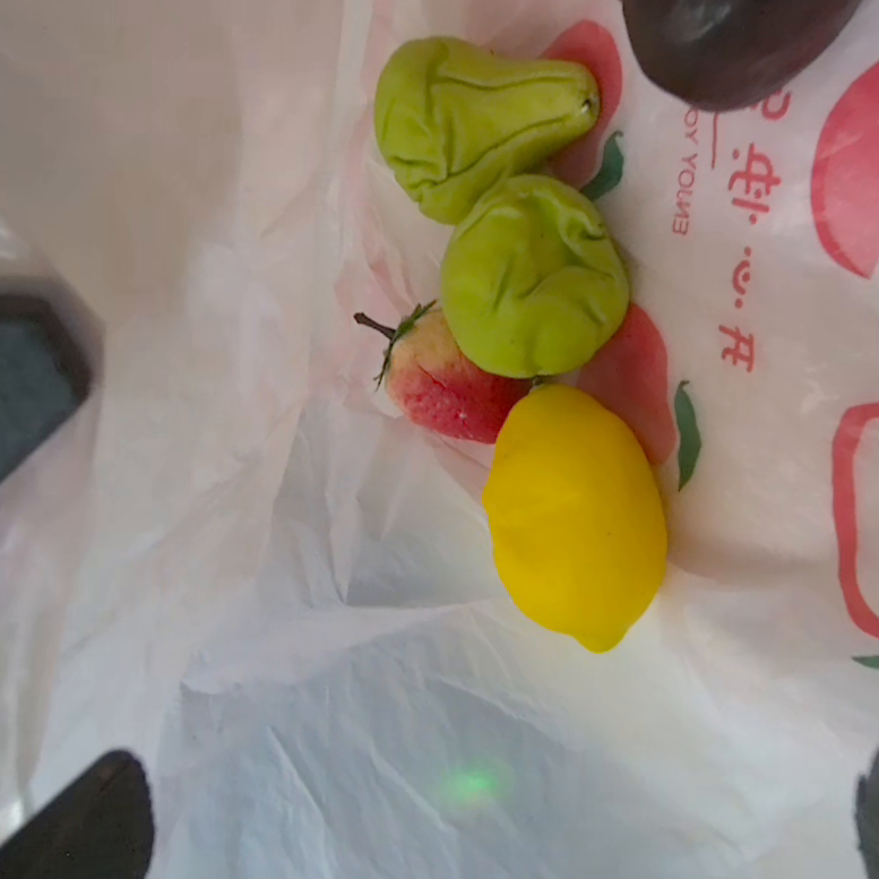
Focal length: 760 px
If the photo were rotated 180 degrees, would the strawberry near (439,388) be to the left or right of the yellow lemon near (572,516)?
Answer:
Right.
To stop the yellow lemon near (572,516) from being pushed sideways into the strawberry near (439,388), which side of the yellow lemon near (572,516) should a stopper go on, left or right, as the camera sees it?
Answer:
Left.
